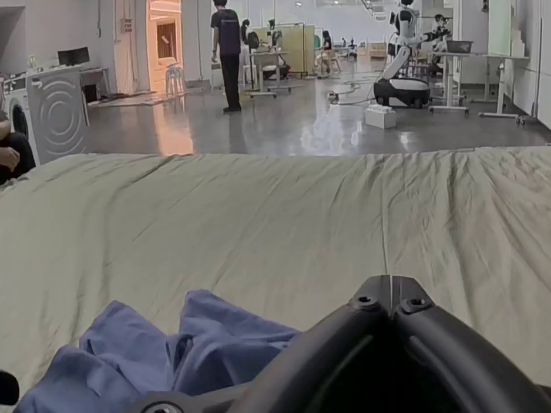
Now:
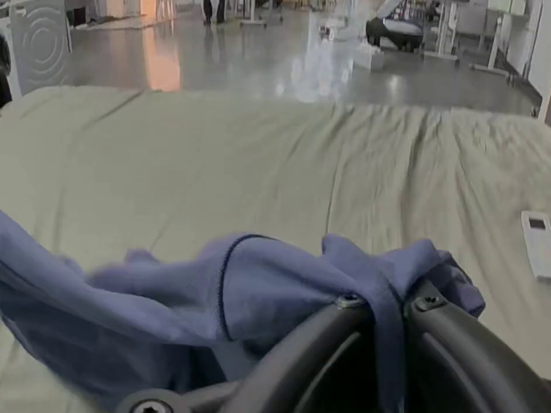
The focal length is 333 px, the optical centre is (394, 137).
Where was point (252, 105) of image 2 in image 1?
[286, 162]
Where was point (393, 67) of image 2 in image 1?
[404, 123]
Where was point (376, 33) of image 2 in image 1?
[385, 94]
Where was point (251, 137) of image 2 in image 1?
[293, 188]
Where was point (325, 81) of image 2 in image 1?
[336, 145]
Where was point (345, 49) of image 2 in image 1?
[354, 112]
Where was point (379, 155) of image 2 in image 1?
[419, 192]
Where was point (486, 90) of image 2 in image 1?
[499, 134]
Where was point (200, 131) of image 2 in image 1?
[240, 186]
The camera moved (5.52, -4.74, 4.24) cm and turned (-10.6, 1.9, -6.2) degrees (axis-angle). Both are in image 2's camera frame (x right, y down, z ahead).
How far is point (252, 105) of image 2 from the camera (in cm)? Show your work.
In image 1: (286, 162)
Lens distortion: too large to triangulate
Depth by eye: about 85.9 cm
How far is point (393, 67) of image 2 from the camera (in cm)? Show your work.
In image 1: (404, 123)
Lens distortion: small
With the camera's turn undone = (404, 123) rotated by (10.6, -1.9, 6.2) degrees = (398, 61)
Disparity in y = 61 - 67 = -6 px, too small to triangulate
Depth by eye: about 329.1 cm
